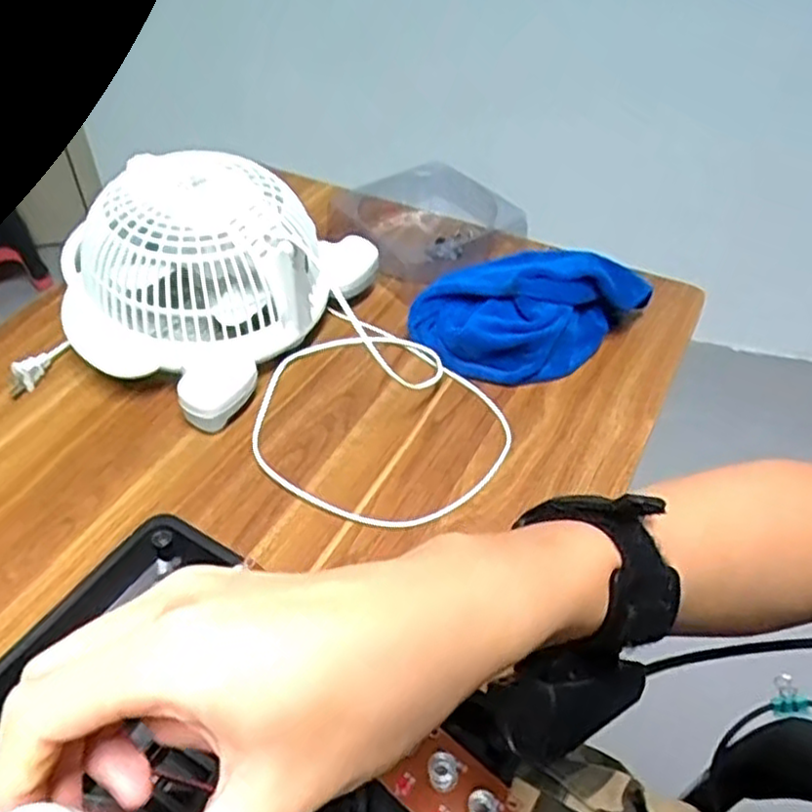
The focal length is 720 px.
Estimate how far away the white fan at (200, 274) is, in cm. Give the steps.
Edges: (95, 199), (299, 345)
Actual size ≈ 23.2 cm
Apparent size = √((299 − 95)² + (345 − 199)²) = 251 px
Distance from the camera = focal length × actual size / apparent size = 720 × 23.2 / 251 = 66.5 cm
